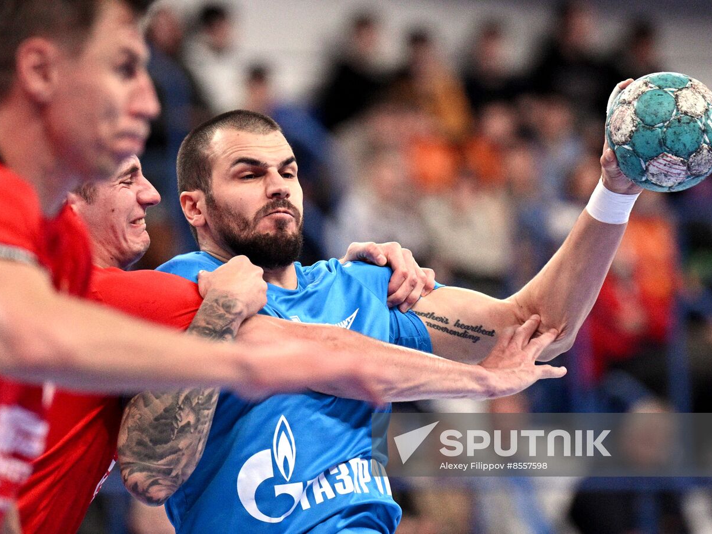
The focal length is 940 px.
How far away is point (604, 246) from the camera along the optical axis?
3981 mm

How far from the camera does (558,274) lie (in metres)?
4.05

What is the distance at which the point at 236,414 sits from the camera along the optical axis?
11.6ft

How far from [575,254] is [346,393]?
1.22 metres

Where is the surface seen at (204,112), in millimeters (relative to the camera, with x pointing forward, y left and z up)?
(8450, 1363, 1392)

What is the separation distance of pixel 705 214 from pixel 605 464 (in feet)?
9.19

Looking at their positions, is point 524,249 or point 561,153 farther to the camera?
point 561,153

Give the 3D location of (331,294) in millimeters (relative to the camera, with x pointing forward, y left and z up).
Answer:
(3948, 104, -115)

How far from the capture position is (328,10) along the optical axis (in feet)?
39.1

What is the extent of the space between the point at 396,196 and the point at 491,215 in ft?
3.90

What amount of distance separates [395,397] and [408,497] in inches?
138

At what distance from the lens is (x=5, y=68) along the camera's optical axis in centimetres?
217

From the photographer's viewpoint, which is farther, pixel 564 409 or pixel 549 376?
pixel 564 409

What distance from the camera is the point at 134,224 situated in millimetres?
3802

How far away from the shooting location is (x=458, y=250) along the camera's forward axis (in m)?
8.98

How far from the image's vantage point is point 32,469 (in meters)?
2.97

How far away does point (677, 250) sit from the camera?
8.52 metres

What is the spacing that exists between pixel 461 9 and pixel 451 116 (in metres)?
2.65

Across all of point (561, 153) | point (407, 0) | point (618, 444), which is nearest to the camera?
point (618, 444)

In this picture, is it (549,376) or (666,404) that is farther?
(666,404)

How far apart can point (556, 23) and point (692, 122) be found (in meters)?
8.46

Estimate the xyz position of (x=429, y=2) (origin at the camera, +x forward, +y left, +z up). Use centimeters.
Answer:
(1259, -98, 355)

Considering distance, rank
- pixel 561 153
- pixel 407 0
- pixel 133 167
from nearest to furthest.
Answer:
1. pixel 133 167
2. pixel 561 153
3. pixel 407 0
